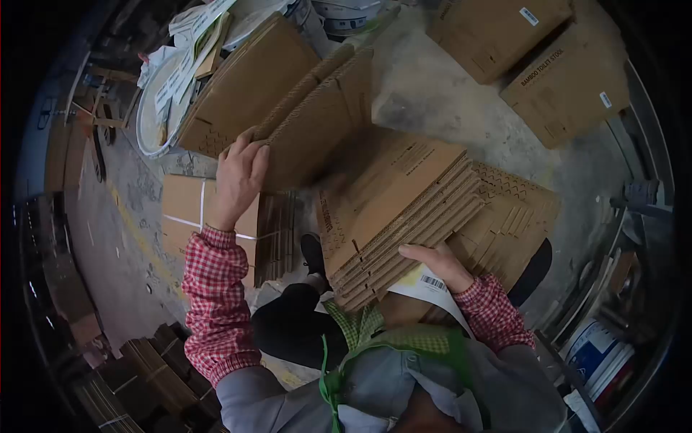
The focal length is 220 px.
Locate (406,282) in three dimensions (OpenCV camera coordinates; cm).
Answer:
(9.1, 10.1, 35.6)

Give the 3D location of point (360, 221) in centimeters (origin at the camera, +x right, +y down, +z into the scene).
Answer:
(1.4, -0.3, 40.6)

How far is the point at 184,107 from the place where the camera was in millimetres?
329

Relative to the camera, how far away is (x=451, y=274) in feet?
1.053

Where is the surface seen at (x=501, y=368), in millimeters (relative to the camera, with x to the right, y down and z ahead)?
(173, 170, 172)

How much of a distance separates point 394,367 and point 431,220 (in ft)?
0.734

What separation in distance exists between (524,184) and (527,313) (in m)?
0.815

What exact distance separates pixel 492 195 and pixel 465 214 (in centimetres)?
12.7

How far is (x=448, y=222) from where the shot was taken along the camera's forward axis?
33.2cm

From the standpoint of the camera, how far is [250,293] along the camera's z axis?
90.2 cm

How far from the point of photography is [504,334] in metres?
0.282

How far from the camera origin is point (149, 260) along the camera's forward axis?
100.6 centimetres

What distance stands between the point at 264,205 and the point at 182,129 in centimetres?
33.9

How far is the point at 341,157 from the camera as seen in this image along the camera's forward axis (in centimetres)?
74.0

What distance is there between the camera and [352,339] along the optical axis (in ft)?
1.526

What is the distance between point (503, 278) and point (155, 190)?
157.6 centimetres

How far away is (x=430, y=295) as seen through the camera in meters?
0.319

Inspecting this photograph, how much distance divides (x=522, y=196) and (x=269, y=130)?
491 mm
